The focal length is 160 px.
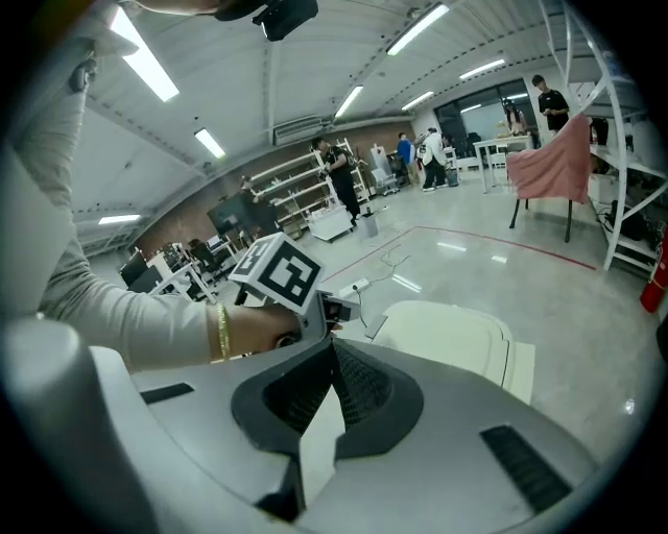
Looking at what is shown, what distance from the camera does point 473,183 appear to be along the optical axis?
2.345m

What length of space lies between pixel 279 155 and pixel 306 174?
1064 mm

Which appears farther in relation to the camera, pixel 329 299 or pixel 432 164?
pixel 432 164

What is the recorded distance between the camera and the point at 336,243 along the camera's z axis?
221.0 centimetres

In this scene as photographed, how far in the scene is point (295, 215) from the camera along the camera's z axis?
158.27 inches

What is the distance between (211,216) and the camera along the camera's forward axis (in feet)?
10.938

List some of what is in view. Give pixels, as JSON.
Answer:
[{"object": "bin", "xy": [450, 335]}]

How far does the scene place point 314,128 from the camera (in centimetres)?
344.7

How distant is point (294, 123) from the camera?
301.6 centimetres

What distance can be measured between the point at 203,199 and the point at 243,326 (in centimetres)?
505.2

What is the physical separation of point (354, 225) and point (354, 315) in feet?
7.966

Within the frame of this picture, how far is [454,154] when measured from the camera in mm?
2562

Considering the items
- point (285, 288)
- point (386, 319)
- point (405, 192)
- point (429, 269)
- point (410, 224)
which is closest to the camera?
point (285, 288)

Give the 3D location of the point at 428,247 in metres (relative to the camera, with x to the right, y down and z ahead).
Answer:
(0.777, -0.136, 1.204)

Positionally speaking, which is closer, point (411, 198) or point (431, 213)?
point (431, 213)

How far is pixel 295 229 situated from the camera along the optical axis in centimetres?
388.1

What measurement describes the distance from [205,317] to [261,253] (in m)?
0.085

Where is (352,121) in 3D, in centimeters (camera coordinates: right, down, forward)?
(51.8, -426.1, 377.4)
